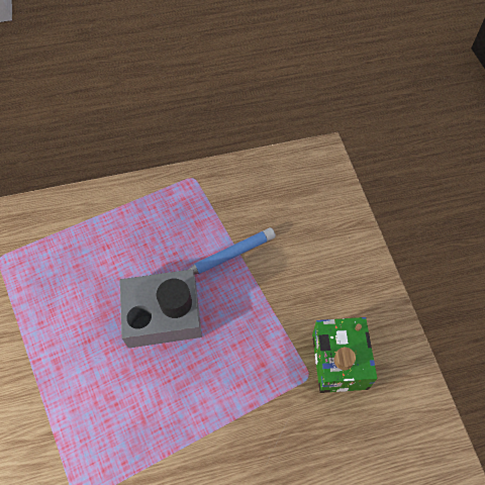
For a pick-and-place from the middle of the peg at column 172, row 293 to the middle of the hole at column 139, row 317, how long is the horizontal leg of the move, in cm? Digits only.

4.7

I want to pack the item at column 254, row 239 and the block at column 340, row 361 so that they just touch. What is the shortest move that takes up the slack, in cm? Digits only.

14.3

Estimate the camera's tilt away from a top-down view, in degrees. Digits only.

30

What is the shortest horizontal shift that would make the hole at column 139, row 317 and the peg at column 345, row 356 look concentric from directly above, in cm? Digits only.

24.8

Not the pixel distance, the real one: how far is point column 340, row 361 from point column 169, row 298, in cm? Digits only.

20.8

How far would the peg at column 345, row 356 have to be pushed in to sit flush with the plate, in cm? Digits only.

1.4

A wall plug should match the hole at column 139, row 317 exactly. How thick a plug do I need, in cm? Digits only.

3.0

